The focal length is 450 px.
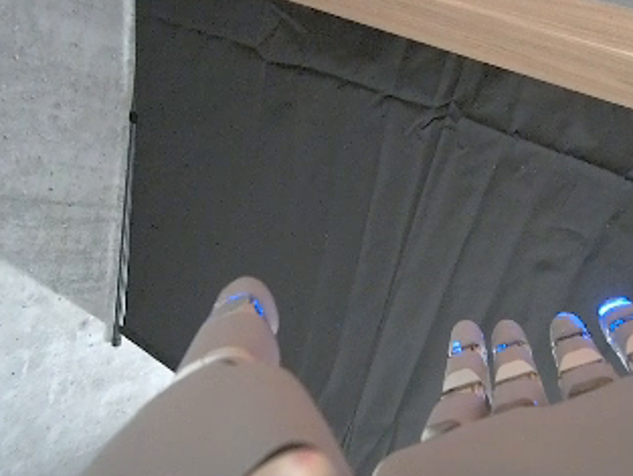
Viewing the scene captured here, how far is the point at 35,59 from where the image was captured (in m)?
1.057

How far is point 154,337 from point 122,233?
26.8cm

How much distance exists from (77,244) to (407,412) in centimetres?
90.3

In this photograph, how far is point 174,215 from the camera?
1190mm

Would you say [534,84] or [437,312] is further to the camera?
[437,312]

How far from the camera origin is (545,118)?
679mm

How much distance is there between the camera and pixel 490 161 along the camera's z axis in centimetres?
73.3

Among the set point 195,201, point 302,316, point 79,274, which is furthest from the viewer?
point 79,274

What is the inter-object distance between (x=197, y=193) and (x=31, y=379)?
62.5 centimetres

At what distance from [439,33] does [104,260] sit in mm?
1053

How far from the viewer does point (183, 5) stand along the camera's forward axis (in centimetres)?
107.9

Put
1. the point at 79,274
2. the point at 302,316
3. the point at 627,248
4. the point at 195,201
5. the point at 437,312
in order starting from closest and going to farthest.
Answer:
the point at 627,248
the point at 437,312
the point at 302,316
the point at 195,201
the point at 79,274

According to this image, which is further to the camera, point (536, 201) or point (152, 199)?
point (152, 199)

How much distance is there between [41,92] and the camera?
3.548 ft

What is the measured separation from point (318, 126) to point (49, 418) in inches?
41.87

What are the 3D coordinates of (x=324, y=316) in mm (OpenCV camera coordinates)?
(23, 157, 956)

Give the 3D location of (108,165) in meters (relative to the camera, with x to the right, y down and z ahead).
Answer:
(-0.498, -0.156, 1.246)

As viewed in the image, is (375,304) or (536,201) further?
(375,304)

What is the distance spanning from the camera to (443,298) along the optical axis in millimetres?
806

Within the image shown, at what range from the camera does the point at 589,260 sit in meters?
0.661

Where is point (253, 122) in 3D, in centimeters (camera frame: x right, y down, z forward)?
(-12.0, -21.5, 100.5)

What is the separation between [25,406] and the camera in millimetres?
1258

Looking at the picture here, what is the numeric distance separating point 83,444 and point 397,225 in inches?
47.70
